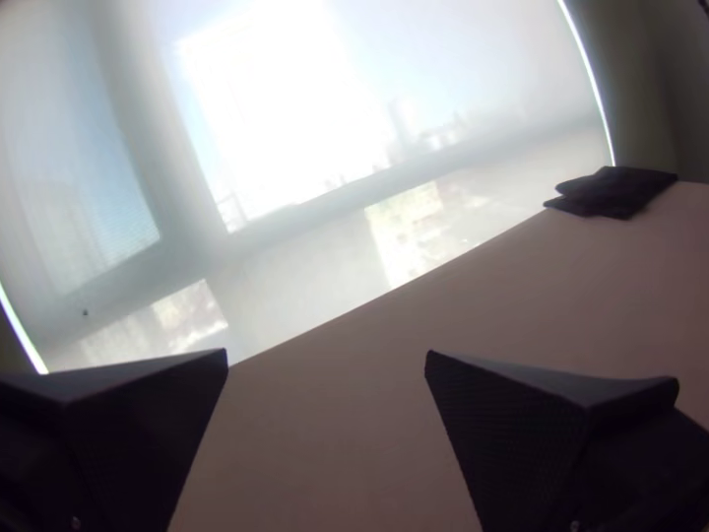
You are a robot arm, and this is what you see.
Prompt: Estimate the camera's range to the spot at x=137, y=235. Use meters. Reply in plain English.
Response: The spot at x=137, y=235 lies at roughly 0.587 meters from the camera.

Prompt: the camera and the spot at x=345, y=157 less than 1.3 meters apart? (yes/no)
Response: yes

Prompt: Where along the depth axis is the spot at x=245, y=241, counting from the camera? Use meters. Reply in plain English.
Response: The spot at x=245, y=241 is at a depth of 0.659 meters.

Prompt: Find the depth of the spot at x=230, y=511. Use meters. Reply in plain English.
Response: The z-distance from the camera to the spot at x=230, y=511 is 0.249 meters.

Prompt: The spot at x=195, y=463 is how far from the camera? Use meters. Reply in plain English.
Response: The z-distance from the camera to the spot at x=195, y=463 is 0.327 meters.

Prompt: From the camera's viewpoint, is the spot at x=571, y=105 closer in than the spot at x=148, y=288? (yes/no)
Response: no

